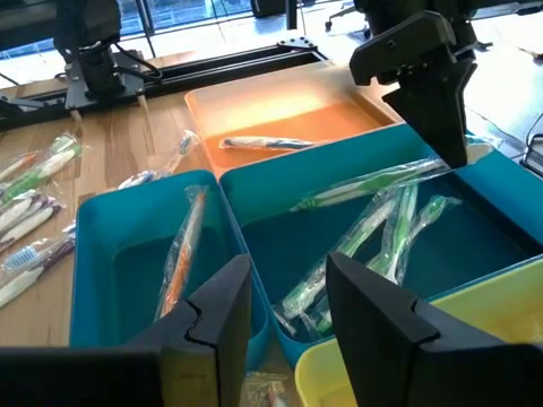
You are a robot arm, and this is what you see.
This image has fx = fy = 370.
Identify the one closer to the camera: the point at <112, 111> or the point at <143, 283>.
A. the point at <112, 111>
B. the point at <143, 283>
B

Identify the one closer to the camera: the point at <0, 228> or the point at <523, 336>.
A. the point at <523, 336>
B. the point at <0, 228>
A

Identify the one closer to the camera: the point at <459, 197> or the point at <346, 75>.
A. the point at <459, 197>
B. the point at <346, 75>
A

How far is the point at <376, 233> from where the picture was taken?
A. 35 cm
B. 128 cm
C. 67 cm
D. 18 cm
A

